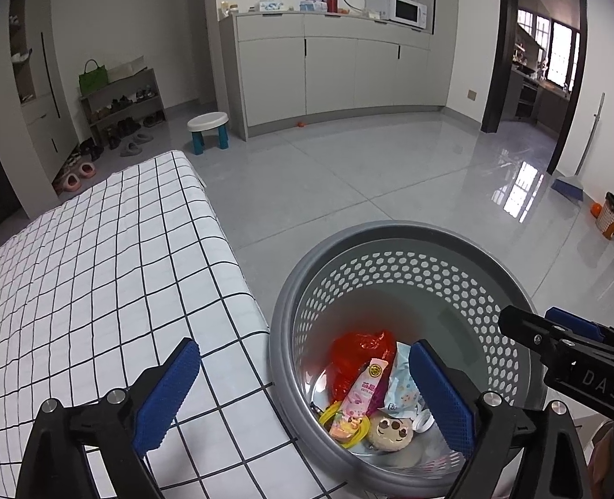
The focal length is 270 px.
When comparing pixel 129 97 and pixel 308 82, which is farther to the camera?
pixel 129 97

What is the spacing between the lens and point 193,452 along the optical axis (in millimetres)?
145

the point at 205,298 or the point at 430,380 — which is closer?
the point at 430,380

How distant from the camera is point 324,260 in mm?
251

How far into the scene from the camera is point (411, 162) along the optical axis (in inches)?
54.50

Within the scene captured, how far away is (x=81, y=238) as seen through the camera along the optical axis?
32.2 centimetres

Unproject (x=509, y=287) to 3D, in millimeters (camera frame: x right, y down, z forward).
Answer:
(219, 36, 230)

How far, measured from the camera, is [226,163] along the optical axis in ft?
4.60

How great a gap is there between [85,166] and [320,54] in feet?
6.30

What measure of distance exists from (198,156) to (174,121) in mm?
1104

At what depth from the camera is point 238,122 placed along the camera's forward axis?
158.7 cm

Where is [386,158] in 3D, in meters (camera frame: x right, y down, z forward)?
(0.444, -0.516, 1.414)

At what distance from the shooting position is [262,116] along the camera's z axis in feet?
5.08

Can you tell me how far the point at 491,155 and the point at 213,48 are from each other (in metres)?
2.15

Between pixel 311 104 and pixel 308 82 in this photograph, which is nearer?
pixel 308 82

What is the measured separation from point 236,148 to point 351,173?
0.74 meters

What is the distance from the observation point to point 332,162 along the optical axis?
4.466 ft
